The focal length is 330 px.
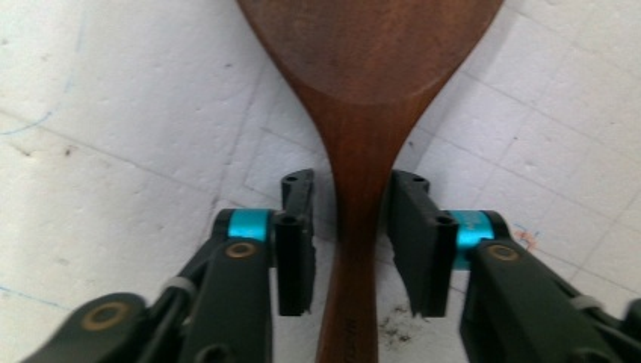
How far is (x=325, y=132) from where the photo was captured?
79mm

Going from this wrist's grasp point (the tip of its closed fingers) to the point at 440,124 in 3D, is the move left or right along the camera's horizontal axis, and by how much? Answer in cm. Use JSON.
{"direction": "right", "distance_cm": 2.7}

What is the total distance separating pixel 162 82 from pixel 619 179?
14.5 centimetres

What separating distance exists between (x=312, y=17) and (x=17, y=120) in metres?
0.09

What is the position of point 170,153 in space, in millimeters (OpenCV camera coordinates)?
(-47, -9, 101)

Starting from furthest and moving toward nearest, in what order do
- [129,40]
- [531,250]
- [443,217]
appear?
[531,250]
[129,40]
[443,217]

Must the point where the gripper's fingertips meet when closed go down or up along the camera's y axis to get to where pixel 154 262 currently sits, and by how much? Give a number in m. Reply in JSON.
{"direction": "down", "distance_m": 0.020}

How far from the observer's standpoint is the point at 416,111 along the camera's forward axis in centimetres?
7.6

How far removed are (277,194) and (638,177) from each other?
116 millimetres

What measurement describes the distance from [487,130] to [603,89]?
0.04 metres

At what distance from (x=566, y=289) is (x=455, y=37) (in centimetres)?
5.5

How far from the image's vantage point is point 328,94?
0.07 m

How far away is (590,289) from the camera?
0.386 feet

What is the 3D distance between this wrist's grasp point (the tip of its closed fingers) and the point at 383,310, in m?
0.04

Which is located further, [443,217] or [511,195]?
[511,195]

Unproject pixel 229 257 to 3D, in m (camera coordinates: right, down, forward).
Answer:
(-0.018, 0.015, 0.065)

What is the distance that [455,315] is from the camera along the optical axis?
0.11 meters

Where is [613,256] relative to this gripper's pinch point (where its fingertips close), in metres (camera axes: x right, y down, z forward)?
(0.092, 0.019, 0.000)

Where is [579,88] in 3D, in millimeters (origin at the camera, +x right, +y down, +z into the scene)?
(77, -28, 96)

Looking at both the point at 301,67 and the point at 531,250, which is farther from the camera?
the point at 531,250

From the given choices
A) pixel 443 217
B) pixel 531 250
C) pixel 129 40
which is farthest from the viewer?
pixel 531 250

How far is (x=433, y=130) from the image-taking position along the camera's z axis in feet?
0.33

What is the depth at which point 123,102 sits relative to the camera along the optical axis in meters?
0.10

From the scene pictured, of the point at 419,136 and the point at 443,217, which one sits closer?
the point at 443,217

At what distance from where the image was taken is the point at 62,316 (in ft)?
0.39

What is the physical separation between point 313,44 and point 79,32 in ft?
0.23

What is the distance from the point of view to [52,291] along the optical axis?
116 mm
